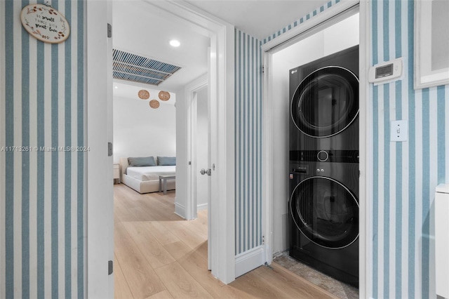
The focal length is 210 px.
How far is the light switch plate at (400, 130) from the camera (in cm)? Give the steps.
Edges: (399, 120), (399, 141)
Actual size ≈ 12.4 cm
Size in pixels = 141 - 120 = 21 px
Distance = focal length * actual size / size in pixels = 210 * 12.4 / 21 = 124.0 cm
